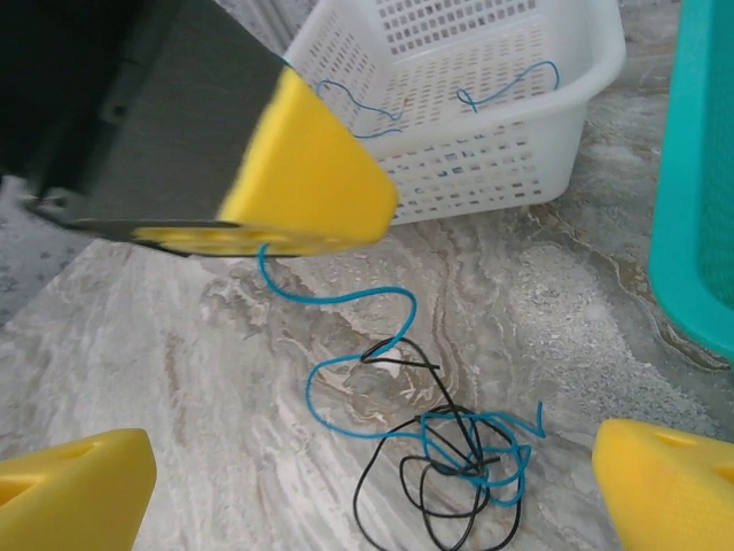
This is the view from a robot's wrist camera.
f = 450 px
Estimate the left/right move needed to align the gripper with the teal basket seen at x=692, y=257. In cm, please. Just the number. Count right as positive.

10.1

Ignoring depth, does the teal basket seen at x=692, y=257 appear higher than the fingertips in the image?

yes

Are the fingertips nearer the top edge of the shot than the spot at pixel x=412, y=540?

yes

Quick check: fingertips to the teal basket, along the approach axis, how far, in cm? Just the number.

5.8

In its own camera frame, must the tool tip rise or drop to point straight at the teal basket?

up

